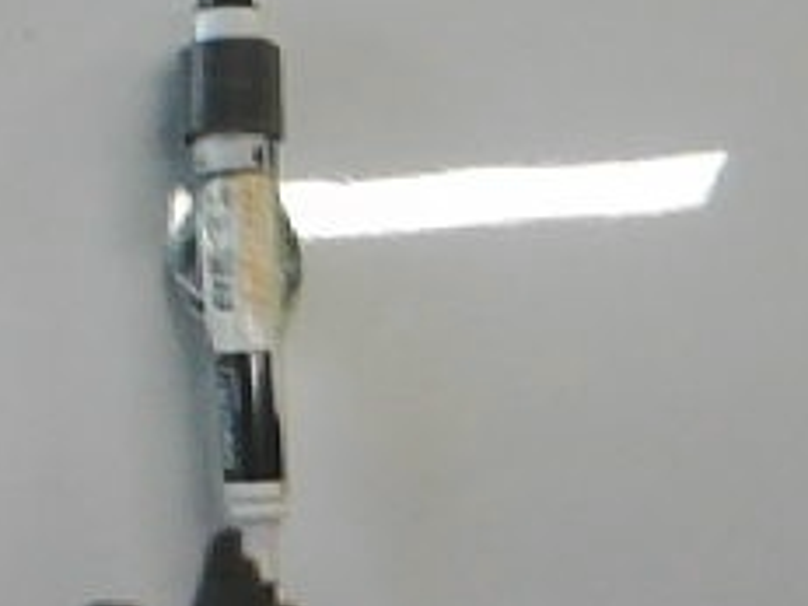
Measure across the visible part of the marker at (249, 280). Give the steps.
Actual size ~ 2.6 cm
Opposite edges: (180, 280), (295, 280)
Size in pixels = 295 - 180 = 115 px
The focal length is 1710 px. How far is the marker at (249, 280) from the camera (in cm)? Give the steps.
Depth = focal length * actual size / size in pixels = 1710 * 2.6 / 115 = 38.7 cm
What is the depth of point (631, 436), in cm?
40.6
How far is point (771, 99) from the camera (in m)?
0.41
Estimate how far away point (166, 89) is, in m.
0.40
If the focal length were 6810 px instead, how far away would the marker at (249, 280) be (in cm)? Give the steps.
Depth = focal length * actual size / size in pixels = 6810 * 2.6 / 115 = 154.0 cm
